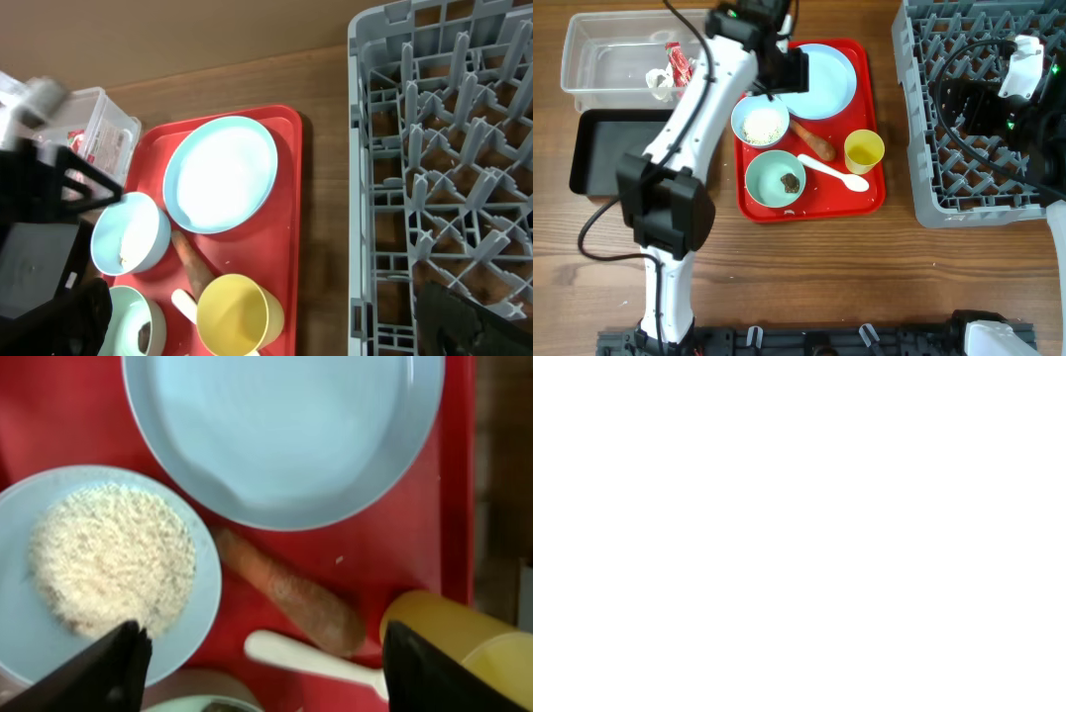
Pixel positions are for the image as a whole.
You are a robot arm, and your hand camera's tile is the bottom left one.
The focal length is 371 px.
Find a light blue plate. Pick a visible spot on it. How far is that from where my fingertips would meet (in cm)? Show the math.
Where the fingertips would meet: at (262, 638), depth: about 9.5 cm
Light blue plate: at (283, 405), depth: about 22.1 cm
Forward = object depth - fingertip depth = 22.1 - 9.5 = 12.6 cm
Right of the fingertips: about 1.1 cm
Down from the fingertips: about -9.5 cm
Distance = sqrt(forward^2 + right^2 + down^2) = sqrt(12.6^2 + 1.1^2 + (-9.5)^2) = 15.8 cm
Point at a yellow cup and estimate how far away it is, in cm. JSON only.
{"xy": [476, 655], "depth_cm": 18.9}
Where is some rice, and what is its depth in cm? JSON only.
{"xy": [112, 570], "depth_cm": 20.4}
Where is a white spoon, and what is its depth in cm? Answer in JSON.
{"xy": [311, 661], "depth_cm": 26.0}
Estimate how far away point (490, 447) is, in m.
0.27
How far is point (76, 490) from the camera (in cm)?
17.9
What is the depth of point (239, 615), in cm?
24.6
